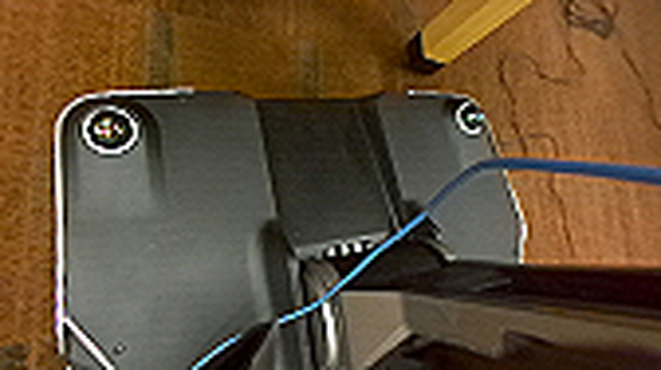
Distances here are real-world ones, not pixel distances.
Input: Distance, the point at [336, 230] to the point at [529, 135]?
Output: Best guess: 91.6 cm.
Input: Distance, the point at [226, 68] to the point at [202, 257]?
Output: Best guess: 49.1 cm.
Input: Distance, the point at [285, 45] to the point at [383, 108]?
Output: Best guess: 38.6 cm.
